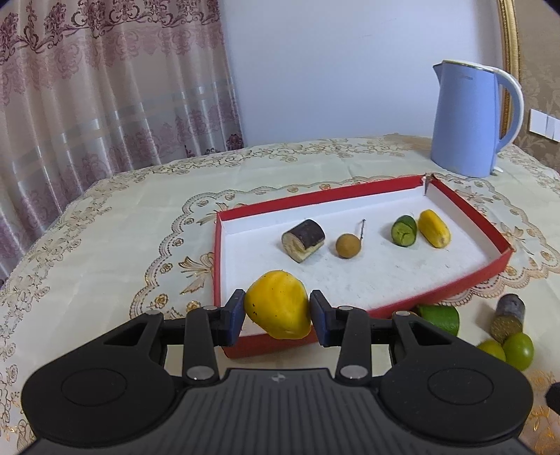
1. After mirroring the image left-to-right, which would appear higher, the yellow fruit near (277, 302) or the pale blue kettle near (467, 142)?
The pale blue kettle
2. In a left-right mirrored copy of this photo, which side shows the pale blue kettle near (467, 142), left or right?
Left
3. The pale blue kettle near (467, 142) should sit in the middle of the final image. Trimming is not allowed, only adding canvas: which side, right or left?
Right
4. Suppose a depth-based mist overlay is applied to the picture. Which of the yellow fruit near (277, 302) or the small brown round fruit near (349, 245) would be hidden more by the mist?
The small brown round fruit
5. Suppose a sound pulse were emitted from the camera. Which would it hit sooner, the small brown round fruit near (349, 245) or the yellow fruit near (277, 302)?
The yellow fruit
